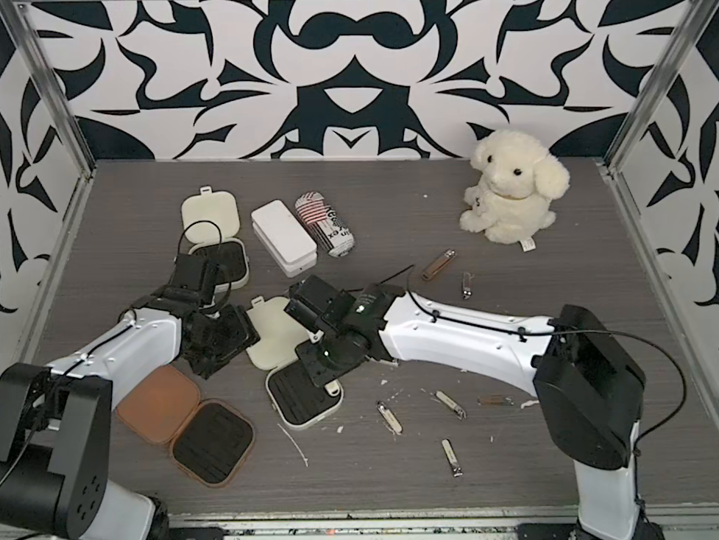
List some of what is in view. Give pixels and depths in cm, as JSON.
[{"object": "cream case", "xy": [211, 216], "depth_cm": 111.3}, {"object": "white rectangular box", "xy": [273, 222], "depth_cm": 106.4}, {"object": "flag pattern can", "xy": [313, 208], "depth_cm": 110.3}]
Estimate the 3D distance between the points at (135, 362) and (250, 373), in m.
0.38
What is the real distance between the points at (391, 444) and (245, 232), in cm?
47.7
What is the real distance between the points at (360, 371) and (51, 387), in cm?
54.6
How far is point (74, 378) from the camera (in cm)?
48.2
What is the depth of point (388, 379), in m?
0.92
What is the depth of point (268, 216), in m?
1.07
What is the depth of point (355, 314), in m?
0.64
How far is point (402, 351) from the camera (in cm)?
61.4
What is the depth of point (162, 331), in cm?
61.6
